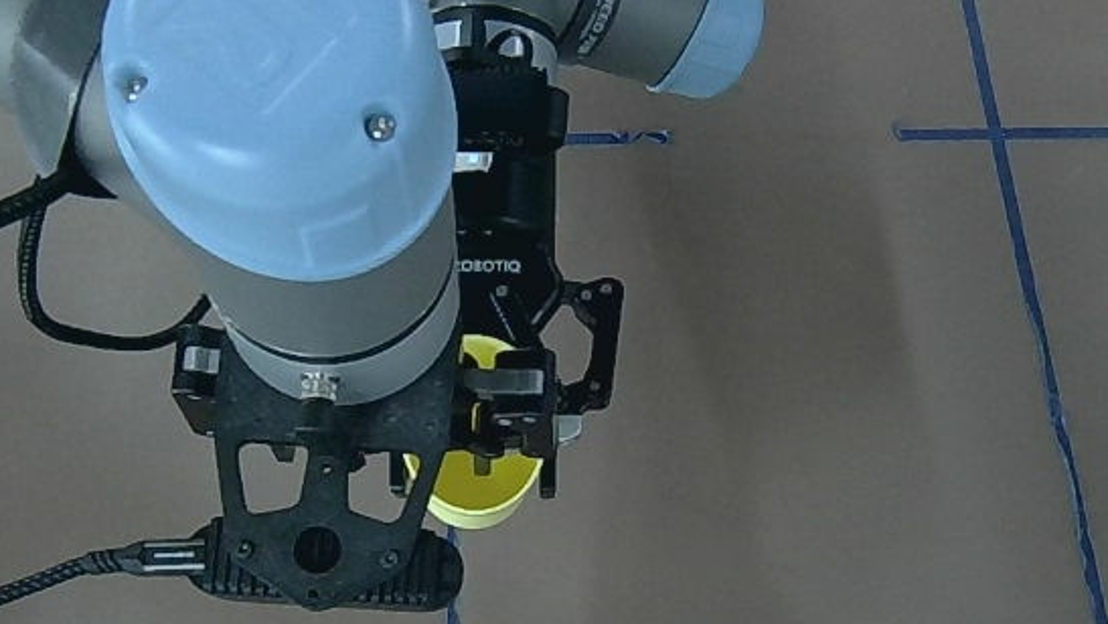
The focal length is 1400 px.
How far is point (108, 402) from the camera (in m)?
0.90
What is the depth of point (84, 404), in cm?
89.9
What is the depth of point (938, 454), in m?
0.91
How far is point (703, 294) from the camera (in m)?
0.96
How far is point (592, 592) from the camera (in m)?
0.86
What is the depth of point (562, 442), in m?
0.66
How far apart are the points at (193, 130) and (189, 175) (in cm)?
1.0
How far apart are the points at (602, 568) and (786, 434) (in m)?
0.16
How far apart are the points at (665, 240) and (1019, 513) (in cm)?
30.0
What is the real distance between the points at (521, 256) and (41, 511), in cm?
38.2
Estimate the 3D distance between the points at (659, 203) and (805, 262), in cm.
11.0
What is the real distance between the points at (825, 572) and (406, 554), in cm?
48.8
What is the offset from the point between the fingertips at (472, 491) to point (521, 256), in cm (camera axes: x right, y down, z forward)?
2.3, -11.3, 0.5
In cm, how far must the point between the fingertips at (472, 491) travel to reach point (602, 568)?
21.8
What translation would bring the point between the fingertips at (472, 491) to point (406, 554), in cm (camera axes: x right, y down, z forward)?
-0.8, 2.3, -22.7
